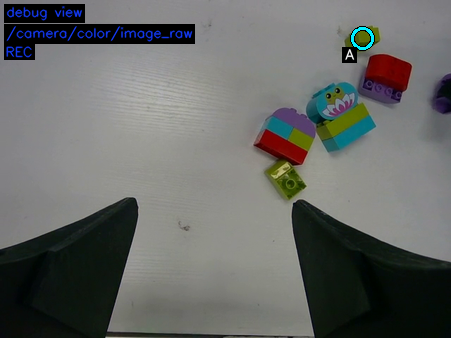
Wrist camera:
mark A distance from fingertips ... 35.1 cm
